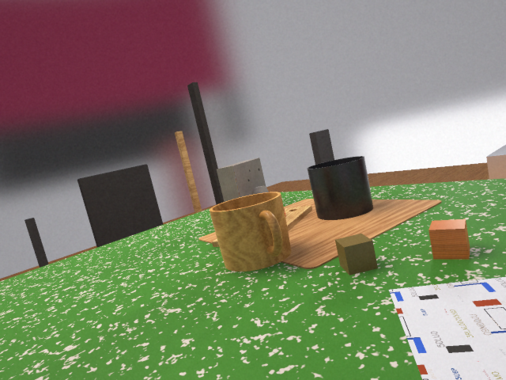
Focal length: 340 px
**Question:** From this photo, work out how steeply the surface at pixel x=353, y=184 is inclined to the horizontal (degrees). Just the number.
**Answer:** 90

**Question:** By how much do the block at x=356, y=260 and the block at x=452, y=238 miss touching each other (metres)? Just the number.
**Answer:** 0.050

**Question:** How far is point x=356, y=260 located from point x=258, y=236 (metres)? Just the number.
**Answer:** 0.108

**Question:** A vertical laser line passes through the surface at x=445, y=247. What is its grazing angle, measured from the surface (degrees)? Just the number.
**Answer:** 0

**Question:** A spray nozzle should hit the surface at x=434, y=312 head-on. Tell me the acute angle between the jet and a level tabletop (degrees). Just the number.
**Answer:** 90

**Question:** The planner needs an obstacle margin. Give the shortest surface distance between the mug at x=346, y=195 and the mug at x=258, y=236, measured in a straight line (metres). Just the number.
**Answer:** 0.106

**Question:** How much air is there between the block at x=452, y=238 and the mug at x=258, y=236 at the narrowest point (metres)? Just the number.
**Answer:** 0.137

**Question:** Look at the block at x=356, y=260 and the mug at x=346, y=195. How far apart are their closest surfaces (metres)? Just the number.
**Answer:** 0.162

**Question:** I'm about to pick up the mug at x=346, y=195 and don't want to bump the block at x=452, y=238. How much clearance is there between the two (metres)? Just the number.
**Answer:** 0.172

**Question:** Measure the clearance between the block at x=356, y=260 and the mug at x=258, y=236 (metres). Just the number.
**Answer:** 0.053

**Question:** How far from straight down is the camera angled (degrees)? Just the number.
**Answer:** 83

